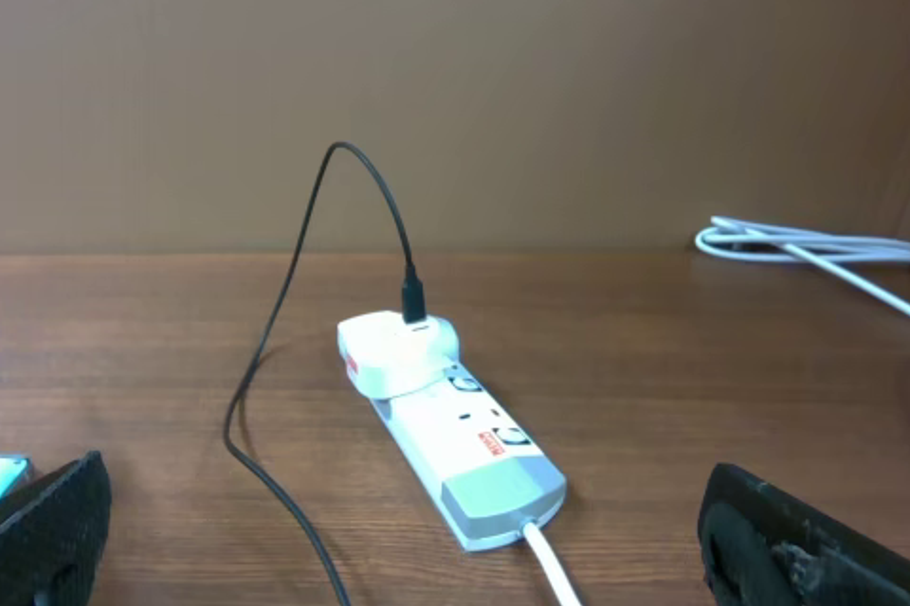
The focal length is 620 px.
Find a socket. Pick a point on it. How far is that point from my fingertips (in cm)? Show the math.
Where the fingertips would meet: at (404, 492), depth ≈ 9.5 cm
Socket: at (450, 430), depth ≈ 35.2 cm
Ahead = object depth - fingertip depth = 35.2 - 9.5 = 25.7 cm
Right of the fingertips ≈ 2.6 cm
Down from the fingertips ≈ 5.9 cm
Total distance = √(ahead² + right² + down²) = √(25.7² + 2.6² + 5.9²) = 26.5 cm
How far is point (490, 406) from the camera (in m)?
0.38
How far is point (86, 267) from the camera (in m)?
0.61
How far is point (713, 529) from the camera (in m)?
0.09
